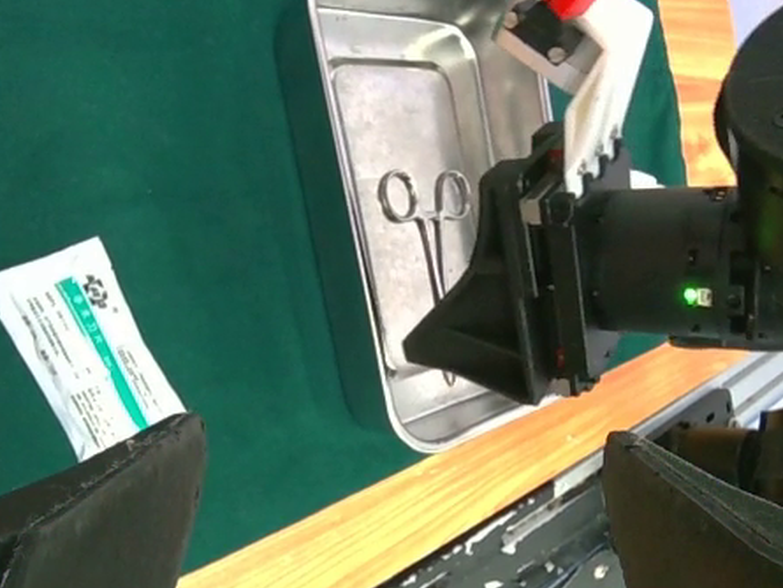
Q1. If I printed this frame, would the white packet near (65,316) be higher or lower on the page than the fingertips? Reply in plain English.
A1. In the frame, the white packet near (65,316) appears higher than the fingertips.

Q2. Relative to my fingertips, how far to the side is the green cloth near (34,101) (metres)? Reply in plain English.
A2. The TCP must translate sideways to align with the green cloth near (34,101), by 0.146m left.

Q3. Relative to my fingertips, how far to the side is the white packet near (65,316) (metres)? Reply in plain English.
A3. The TCP must translate sideways to align with the white packet near (65,316), by 0.134m left.

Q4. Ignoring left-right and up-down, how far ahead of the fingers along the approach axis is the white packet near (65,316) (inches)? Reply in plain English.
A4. Along the tool axis, the white packet near (65,316) sits beyond the tool tip by 3.9in.

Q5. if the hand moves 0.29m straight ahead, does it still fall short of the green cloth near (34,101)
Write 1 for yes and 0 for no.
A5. 0

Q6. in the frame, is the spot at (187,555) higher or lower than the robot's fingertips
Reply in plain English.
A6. In the frame, the spot at (187,555) appears lower than the robot's fingertips.

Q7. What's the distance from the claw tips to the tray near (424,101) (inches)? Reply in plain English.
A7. The Euclidean distance from the gripper fingertips to the tray near (424,101) is 11.7in.

